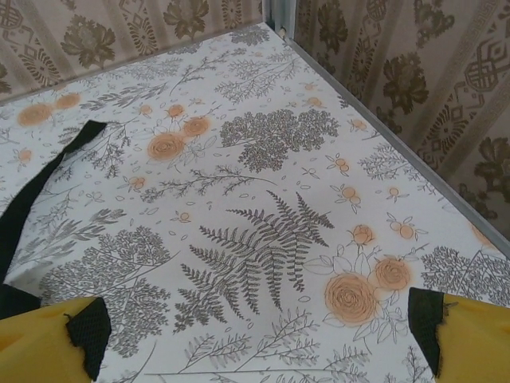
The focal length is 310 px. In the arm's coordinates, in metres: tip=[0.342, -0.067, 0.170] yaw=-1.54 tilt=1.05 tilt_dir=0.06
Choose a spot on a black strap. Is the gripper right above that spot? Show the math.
Black strap: at (13, 219)
Going straight down, the gripper lands at: (272, 367)
Gap right in the picture ≈ -0.231 m
Gap up in the picture ≈ 0.119 m
Picture right, in the arm's axes = (cos(yaw), sin(yaw)) = (cos(-1.54), sin(-1.54)) = (0.031, -1.000)
Picture up, in the arm's axes = (-sin(yaw), cos(yaw)) = (1.000, 0.031)
Move = gap right × picture right + gap up × picture up = -0.231 × (0.031, -1.000) + 0.119 × (1.000, 0.031) = (0.112, 0.235) m
New position = tip + move = (0.342, -0.067) + (0.112, 0.235) = (0.454, 0.168) m
Distance to move = √(0.112² + 0.235²) = 0.260 m
Lined up (within 0.02 m)? 0.260 ≥ 0.02, so no
